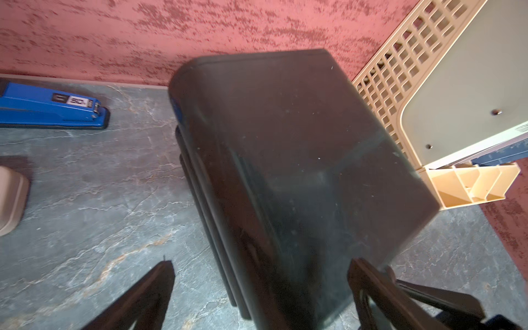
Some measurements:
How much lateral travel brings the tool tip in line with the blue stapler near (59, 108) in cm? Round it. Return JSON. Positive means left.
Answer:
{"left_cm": 27}
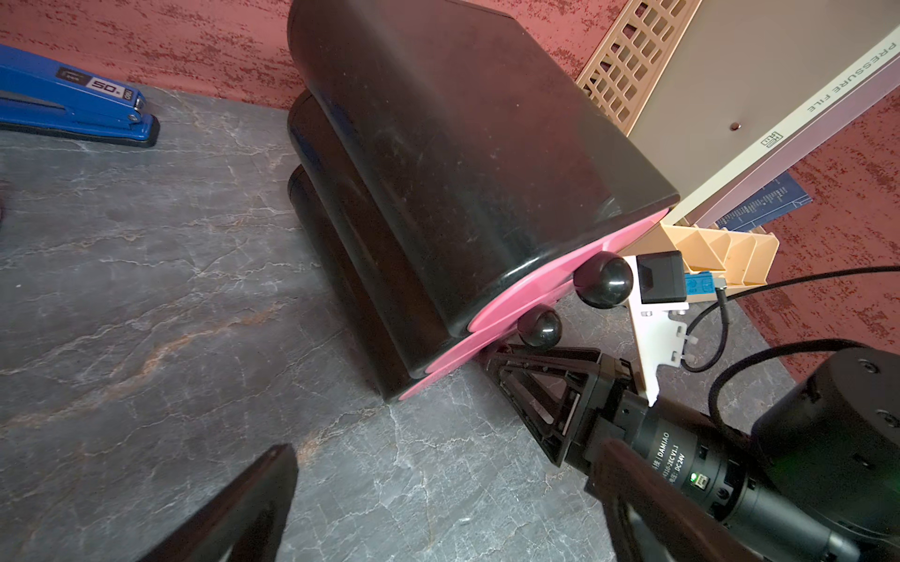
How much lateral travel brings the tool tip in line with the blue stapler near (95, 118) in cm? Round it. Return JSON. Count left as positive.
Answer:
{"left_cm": 29}
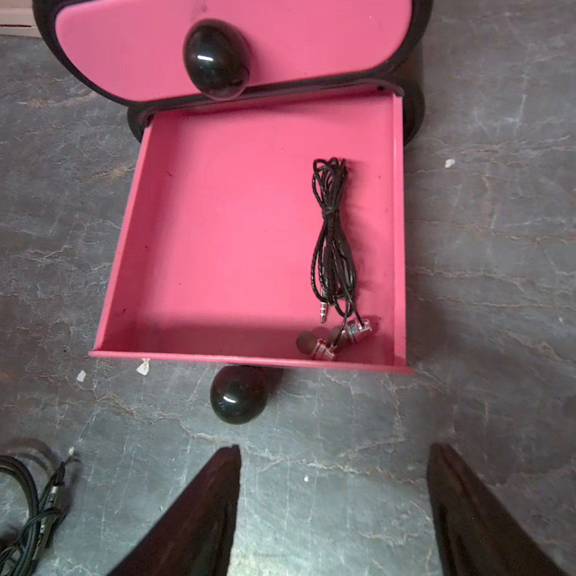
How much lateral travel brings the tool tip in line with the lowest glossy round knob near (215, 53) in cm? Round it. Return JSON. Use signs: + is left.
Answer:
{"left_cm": 5}
